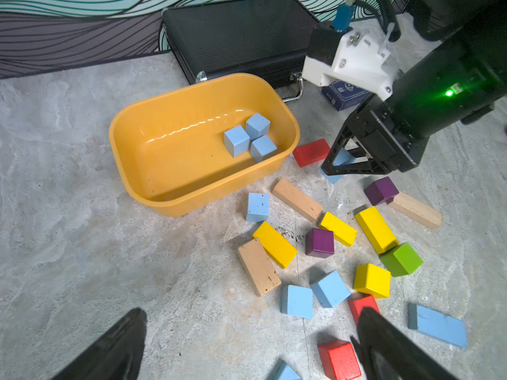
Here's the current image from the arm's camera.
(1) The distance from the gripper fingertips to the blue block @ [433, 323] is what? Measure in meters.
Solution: about 0.300 meters
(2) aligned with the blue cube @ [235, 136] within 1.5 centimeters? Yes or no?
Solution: no
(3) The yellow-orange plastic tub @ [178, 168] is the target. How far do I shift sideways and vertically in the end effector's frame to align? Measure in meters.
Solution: 0.115 meters to the left, then 0.031 meters down
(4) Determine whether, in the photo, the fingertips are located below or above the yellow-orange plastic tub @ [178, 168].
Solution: below
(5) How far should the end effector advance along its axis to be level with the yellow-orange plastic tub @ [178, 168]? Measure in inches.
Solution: about 10.0 inches
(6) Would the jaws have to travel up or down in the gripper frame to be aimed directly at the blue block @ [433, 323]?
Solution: down
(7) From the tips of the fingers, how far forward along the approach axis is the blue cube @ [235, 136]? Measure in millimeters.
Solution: about 273 millimeters
